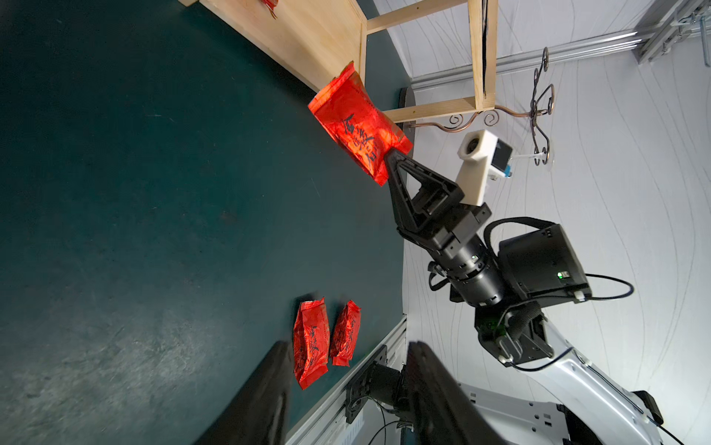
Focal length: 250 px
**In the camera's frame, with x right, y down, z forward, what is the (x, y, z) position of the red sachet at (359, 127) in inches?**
(0.3, -2.9, 8.8)

